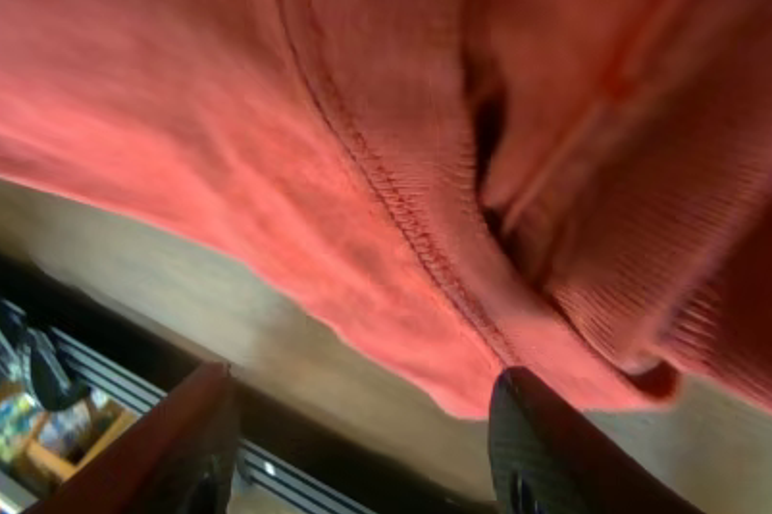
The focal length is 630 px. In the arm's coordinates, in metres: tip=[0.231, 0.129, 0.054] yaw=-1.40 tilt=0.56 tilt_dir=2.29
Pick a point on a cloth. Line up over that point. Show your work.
Cloth: at (536, 74)
Spot straight below the gripper: (477, 199)
Error right in the picture ≈ 0.005 m
Error up in the picture ≈ 0.028 m
Picture right, in the arm's axes = (cos(yaw), sin(yaw)) = (cos(-1.40), sin(-1.40)) = (0.170, -0.985)
Picture up, in the arm's axes = (-sin(yaw), cos(yaw)) = (0.985, 0.170)
Move = error right × picture right + error up × picture up = 0.005 × (0.170, -0.985) + 0.028 × (0.985, 0.170) = (0.028, 0.000) m
Goal = tip + move = (0.231, 0.129) + (0.028, 0.000) = (0.259, 0.129) m
Distance to move = √(0.028² + 0.000²) = 0.028 m
Lined up already (within 0.02 m)? 0.028 ≥ 0.02, so no
